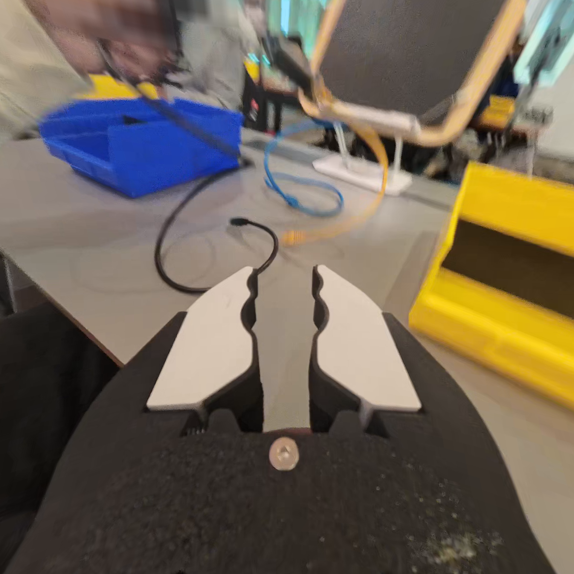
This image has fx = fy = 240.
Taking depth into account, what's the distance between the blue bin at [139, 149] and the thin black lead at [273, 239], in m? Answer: Roughly 0.247 m
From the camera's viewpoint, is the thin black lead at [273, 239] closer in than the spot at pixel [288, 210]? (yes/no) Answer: Yes
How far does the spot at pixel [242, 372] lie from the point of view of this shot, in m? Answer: Roughly 0.070 m
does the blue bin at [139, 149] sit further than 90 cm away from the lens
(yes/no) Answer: No
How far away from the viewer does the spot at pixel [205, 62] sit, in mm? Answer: Roughly 1010 mm
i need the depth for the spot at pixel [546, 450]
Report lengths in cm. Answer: Roughly 18.2 cm
